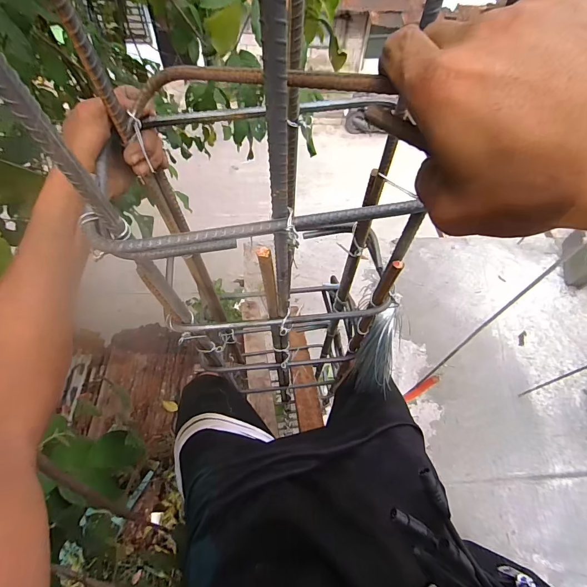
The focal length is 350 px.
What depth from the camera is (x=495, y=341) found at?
2107 mm

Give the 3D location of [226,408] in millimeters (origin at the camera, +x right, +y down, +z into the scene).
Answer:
(-121, 208, 639)

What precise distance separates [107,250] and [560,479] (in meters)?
2.31

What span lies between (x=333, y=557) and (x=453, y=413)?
1831 millimetres

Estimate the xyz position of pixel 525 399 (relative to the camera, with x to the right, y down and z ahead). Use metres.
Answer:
(1.291, 0.589, 1.964)

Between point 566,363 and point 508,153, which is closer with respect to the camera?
point 508,153

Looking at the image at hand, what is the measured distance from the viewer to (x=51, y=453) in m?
0.67

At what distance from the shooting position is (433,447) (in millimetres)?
1821

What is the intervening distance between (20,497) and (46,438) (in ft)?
1.68

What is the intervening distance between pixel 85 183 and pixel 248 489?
452mm

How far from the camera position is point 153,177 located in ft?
1.24

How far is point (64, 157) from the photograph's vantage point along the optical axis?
207mm

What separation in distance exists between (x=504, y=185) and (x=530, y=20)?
5.7 centimetres

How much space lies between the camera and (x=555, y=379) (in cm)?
197.8

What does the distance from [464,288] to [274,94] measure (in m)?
2.43

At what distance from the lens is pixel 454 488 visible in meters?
1.75

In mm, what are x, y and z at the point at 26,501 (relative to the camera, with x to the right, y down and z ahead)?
(-168, 130, 222)

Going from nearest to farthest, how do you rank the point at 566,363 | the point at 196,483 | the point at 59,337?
the point at 59,337 → the point at 196,483 → the point at 566,363

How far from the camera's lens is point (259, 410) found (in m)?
0.92

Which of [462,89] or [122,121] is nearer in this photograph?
[462,89]

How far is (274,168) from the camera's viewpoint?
0.23 metres

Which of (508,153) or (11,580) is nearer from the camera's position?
(508,153)

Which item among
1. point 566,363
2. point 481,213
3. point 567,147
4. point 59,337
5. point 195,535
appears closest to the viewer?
point 567,147
